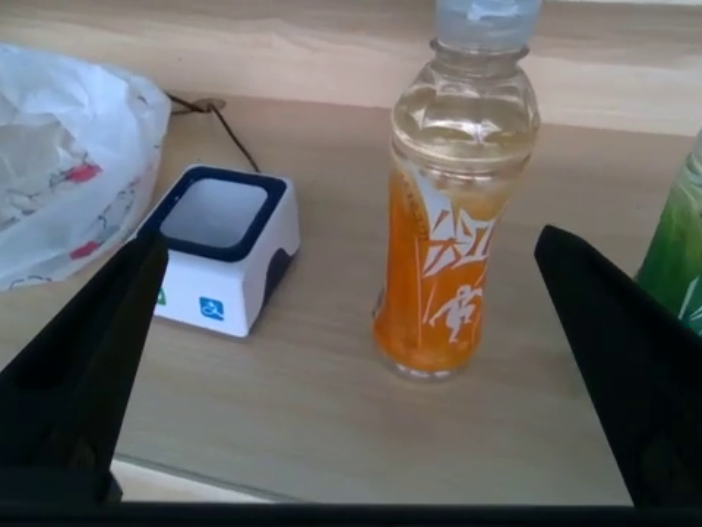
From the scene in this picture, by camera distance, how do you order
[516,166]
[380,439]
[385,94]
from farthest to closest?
[385,94], [380,439], [516,166]

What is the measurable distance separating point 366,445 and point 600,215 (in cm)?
32.8

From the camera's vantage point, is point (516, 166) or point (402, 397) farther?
point (402, 397)

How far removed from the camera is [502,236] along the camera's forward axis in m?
0.446

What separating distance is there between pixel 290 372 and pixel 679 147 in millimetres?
527

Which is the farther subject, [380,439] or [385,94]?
[385,94]

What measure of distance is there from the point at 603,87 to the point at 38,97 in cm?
65.3

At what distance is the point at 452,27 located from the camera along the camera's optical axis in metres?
0.193

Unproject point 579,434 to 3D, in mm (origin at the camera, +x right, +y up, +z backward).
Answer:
(143, -107, -309)

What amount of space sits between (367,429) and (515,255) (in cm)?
21.2

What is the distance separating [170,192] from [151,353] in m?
0.123

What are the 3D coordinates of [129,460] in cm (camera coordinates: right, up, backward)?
(-13.8, -12.2, -28.7)

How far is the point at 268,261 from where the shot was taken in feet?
1.134

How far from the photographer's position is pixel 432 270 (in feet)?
0.818

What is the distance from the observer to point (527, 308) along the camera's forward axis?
384mm

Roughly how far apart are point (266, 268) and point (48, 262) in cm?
18.4

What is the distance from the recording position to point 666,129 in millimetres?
589

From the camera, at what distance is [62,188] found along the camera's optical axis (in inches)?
19.51

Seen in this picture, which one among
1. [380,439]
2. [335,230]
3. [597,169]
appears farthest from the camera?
[597,169]

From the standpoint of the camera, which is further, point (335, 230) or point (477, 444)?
point (335, 230)

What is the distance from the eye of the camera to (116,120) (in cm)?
50.6

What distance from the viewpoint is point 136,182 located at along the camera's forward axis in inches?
17.23

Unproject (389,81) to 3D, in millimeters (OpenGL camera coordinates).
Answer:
(50, 238, -627)
